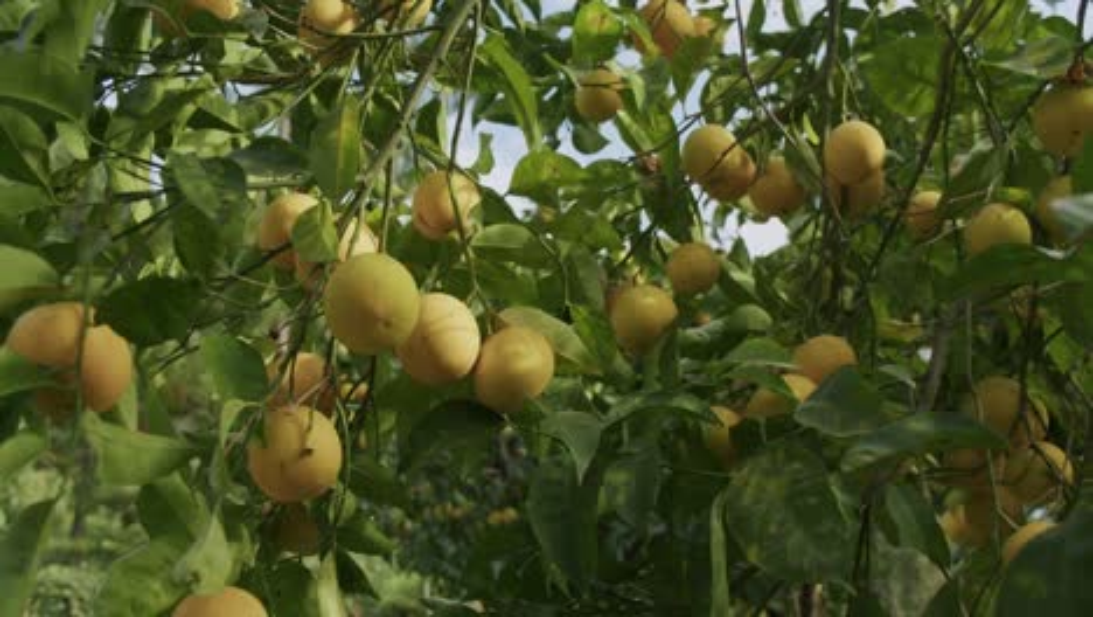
1. Give me the depth of the green leaf seen at (921, 438). (in feet)
~4.1 ft
2. Is the yellow orange fruit seen at (372, 302) less than 1.9 ft from the camera? Write 1 for yes and 0 for no.
0
3. i need the depth for the point at (781, 515)
(in feet)
~4.4 ft
4. Tell me how far into the scene the point at (293, 473) sits, measured from the camera. (in feet)
~4.3 ft
5. Range to the point at (792, 527)? (in feet)
~4.4 ft
6. What's the depth of the point at (113, 463) in this frame? (in feet)
~4.0 ft
